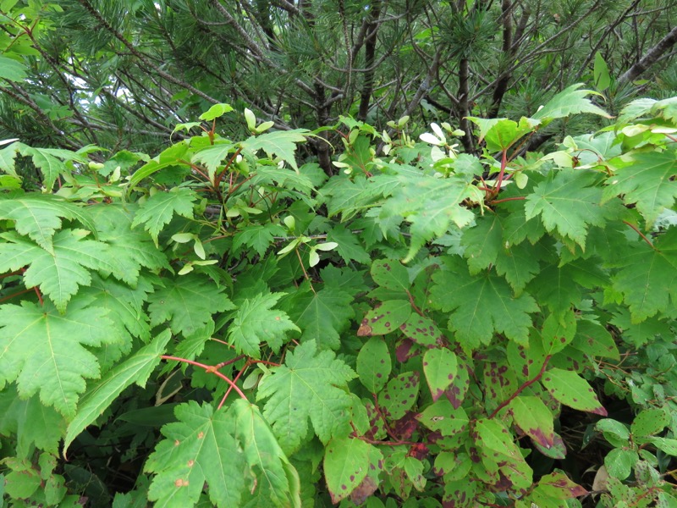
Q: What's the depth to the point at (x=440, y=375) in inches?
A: About 14.1 in.
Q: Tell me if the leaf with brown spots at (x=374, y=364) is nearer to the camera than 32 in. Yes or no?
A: Yes.
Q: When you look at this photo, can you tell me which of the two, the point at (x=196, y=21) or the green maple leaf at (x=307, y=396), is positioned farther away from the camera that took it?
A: The point at (x=196, y=21).
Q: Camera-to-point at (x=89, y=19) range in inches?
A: About 19.0 in.
